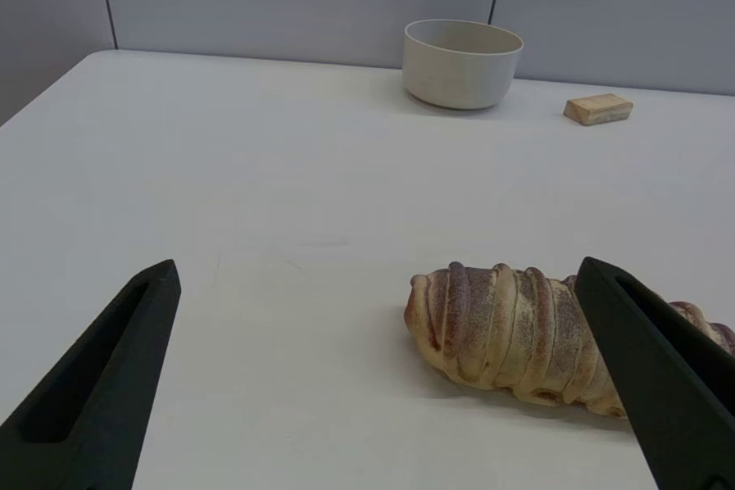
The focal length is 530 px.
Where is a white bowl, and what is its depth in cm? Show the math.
Position in the image: (459, 53)
Edges: (403, 60), (515, 68)
Span in the image = √((515 - 403)² + (68 - 60)²) = 112 px
Real span ≈ 10.1 cm
Distance from the camera = focal length · real span / span in the image = 530 · 10.1 / 112 = 47.8 cm
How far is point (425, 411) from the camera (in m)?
0.240
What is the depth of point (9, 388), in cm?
23.4
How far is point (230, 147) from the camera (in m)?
0.420
